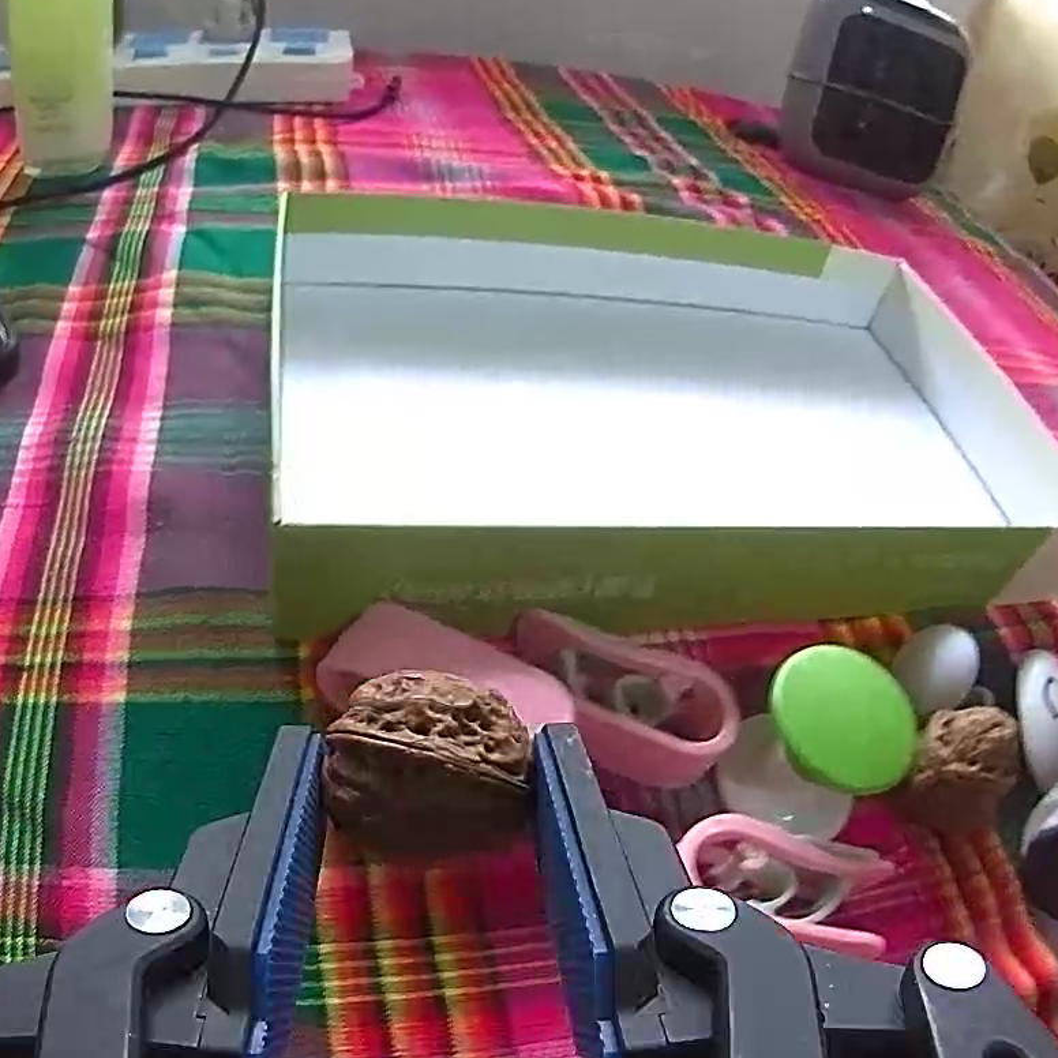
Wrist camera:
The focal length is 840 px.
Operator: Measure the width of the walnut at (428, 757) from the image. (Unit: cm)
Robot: Around 2.8 centimeters
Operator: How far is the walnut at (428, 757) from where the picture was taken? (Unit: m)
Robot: Around 0.107 meters
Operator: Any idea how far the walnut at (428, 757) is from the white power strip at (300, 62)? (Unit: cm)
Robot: Around 40.3 centimeters
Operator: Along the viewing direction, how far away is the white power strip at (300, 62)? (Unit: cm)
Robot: Around 39.0 centimeters
